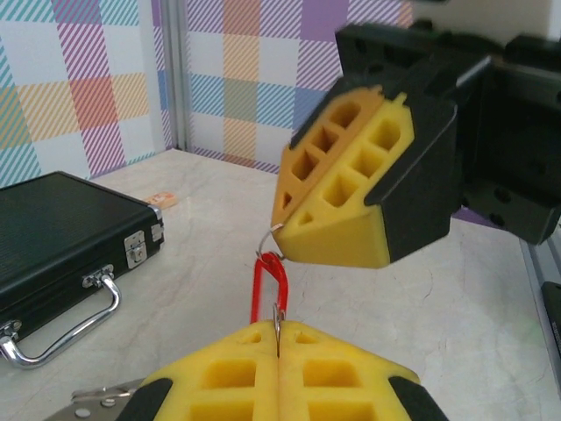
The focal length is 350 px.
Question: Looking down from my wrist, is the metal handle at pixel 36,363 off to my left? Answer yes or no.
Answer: Yes

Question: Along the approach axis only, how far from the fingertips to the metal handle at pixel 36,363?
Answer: Roughly 133 millimeters

